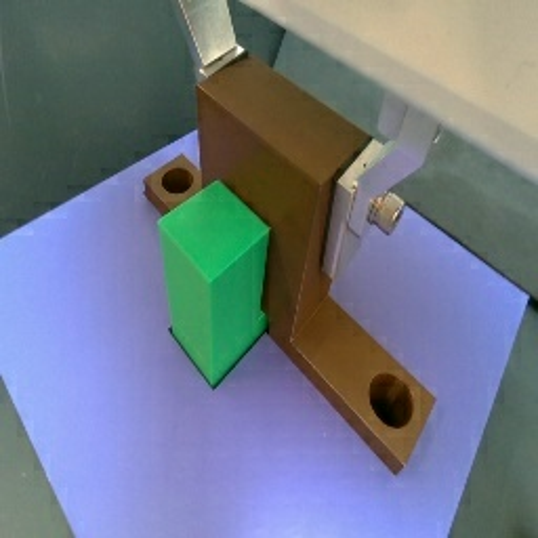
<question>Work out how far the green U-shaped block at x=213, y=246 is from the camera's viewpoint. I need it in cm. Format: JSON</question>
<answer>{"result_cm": 11.7}</answer>
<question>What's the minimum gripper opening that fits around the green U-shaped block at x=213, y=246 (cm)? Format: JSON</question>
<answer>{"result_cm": 4.0}</answer>
